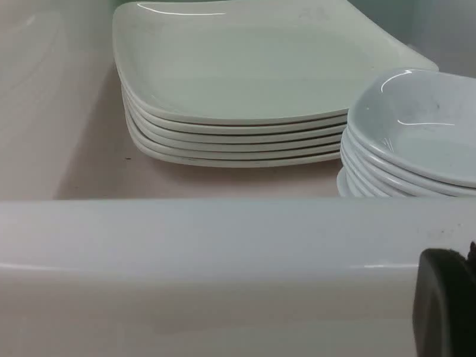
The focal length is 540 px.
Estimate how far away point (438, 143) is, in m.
0.328
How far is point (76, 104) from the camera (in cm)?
42.0
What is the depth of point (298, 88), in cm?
42.7
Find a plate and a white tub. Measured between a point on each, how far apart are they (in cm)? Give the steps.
Plate: at (266, 60), depth ≈ 47.2 cm
White tub: at (142, 275), depth ≈ 13.6 cm
Gap in the image plane ≈ 11.6 cm
Depth gap = 47.2 - 13.6 = 33.6 cm
Straight-line distance = sqrt(gap in the image plane^2 + depth gap^2) = sqrt(11.6^2 + 33.6^2) = 35.5 cm
